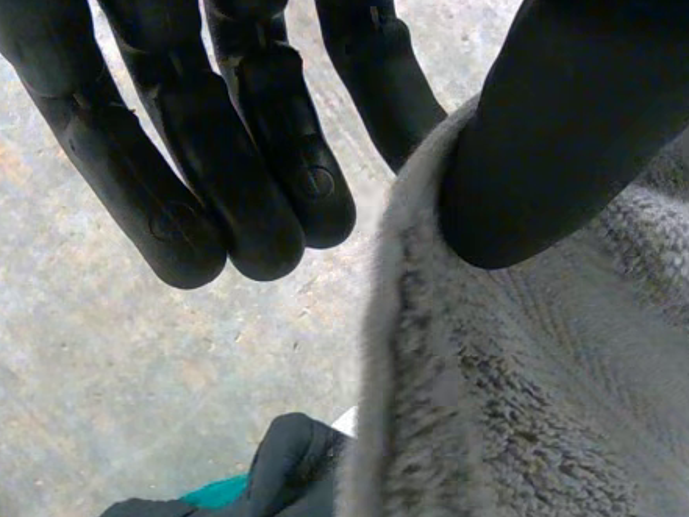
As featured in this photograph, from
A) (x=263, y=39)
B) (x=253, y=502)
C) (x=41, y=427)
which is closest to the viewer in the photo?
(x=263, y=39)

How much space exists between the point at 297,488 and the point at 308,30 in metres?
0.46

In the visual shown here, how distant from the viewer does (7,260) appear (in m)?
0.60

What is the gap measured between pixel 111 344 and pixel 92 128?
22.11 inches

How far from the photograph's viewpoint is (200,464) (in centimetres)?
66.4

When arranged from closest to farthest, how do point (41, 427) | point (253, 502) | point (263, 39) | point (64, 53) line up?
point (64, 53)
point (263, 39)
point (253, 502)
point (41, 427)

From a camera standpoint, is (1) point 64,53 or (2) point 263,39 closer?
(1) point 64,53

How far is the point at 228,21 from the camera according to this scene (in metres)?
0.13

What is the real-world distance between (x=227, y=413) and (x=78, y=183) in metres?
0.29

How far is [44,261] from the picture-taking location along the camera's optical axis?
60.6 centimetres

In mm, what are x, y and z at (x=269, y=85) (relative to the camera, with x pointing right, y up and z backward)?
(-16, 37, -132)

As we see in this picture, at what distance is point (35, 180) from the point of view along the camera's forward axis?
1.961ft

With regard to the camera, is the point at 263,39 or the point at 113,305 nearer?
the point at 263,39

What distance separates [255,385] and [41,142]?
33.0 centimetres

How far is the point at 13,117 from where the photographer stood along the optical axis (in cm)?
58.9

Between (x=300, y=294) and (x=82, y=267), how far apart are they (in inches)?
8.97

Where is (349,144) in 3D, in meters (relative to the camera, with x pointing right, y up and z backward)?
(0.005, 0.125, -0.683)

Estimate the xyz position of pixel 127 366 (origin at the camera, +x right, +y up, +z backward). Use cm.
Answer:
(-22.9, -11.4, -63.5)

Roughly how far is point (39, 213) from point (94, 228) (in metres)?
0.05

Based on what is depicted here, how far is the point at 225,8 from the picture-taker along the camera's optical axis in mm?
130

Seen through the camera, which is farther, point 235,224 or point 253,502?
point 253,502

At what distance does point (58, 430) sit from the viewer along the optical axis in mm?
622

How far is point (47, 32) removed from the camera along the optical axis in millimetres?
105
